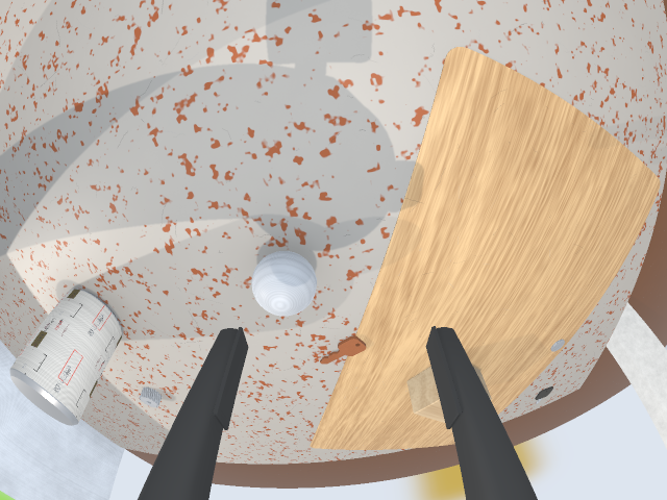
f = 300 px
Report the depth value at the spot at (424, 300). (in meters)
about 0.214 meters
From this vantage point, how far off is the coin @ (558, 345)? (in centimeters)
about 26.3 centimeters
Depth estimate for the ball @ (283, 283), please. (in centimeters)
about 15.8 centimeters
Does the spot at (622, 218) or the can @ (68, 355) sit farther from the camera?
the spot at (622, 218)
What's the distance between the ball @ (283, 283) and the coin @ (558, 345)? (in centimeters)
about 32.1 centimeters
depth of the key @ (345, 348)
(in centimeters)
about 23.6 centimeters
